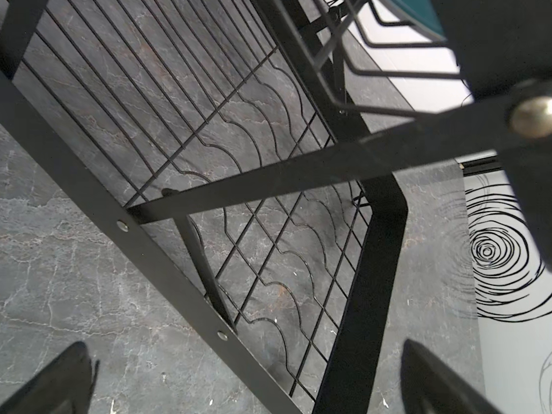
Which direction and how far sideways to align the fingertips with the dish rack at pixel (140, 19)?
Roughly 90 millimetres left.
Given the gripper's current pointing direction, how far ahead of the fingertips is the dish rack at pixel (140, 19)?
254 millimetres.
Does the hand have to go higher or lower in its camera image to point at the dish rack at pixel (140, 19)?
Shift up, then it points at the dish rack at pixel (140, 19).
